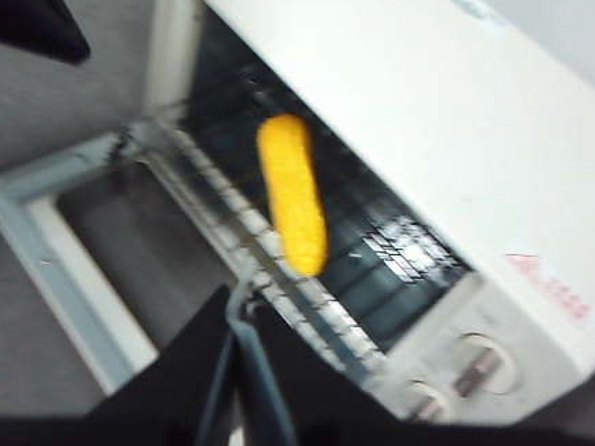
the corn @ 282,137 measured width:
1.4 inches
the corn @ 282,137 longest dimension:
5.0 inches
